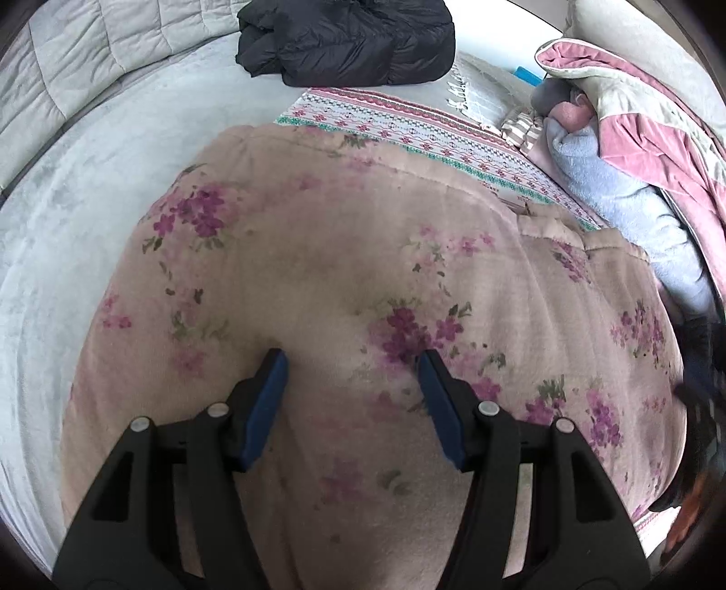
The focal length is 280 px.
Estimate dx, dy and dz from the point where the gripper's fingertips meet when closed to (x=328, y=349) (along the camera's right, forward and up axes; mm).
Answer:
(-10, -20, 12)

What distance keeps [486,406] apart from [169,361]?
0.118 metres

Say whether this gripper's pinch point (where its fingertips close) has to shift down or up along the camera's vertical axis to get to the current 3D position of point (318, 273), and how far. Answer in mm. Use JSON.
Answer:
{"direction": "up", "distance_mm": 43}

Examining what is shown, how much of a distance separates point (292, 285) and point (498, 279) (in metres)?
0.108

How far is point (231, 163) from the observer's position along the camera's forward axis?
15.2 centimetres

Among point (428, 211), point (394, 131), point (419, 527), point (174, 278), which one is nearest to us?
point (419, 527)

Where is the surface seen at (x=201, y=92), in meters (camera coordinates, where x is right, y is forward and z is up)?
(-0.241, 0.312, 0.314)

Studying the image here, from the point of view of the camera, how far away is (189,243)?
119 millimetres

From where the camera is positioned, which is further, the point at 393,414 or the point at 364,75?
the point at 364,75

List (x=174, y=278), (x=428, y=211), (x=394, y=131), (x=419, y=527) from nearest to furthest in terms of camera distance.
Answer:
(x=419, y=527) < (x=174, y=278) < (x=428, y=211) < (x=394, y=131)

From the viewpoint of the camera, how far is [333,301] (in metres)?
0.120

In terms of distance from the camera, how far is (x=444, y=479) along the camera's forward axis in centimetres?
8.9

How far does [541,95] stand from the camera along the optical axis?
1.219 feet

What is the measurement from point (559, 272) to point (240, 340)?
199 mm

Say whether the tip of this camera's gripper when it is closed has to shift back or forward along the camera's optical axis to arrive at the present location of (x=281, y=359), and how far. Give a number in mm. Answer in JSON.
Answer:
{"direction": "back", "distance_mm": 30}

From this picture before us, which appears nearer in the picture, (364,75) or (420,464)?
(420,464)

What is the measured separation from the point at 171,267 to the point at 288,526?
0.398 feet

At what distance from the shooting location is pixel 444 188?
0.170m

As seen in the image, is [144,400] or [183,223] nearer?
[144,400]

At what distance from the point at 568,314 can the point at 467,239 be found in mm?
84

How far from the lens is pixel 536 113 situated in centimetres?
40.4

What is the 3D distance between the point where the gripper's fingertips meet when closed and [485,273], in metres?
0.085

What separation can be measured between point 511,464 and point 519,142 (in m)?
0.520

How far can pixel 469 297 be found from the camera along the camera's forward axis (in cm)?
13.1

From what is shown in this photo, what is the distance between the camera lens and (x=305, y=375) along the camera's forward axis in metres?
0.105

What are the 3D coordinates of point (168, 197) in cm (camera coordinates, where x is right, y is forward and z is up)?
(-10.7, 13.0, 5.4)

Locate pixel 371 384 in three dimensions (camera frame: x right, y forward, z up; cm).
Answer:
(0.7, 10.7, -3.7)
